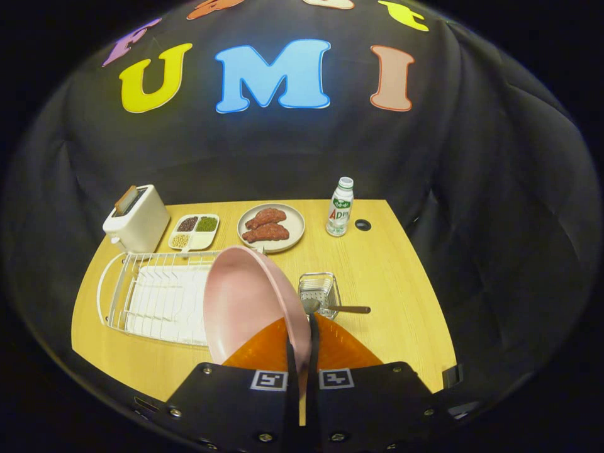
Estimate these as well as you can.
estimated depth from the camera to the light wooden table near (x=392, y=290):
45.8 centimeters.
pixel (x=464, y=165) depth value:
56.3 centimeters.
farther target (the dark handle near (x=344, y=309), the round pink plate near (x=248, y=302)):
The dark handle.
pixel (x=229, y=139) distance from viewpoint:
59.3 centimeters.
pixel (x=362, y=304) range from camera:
43.1 centimeters.
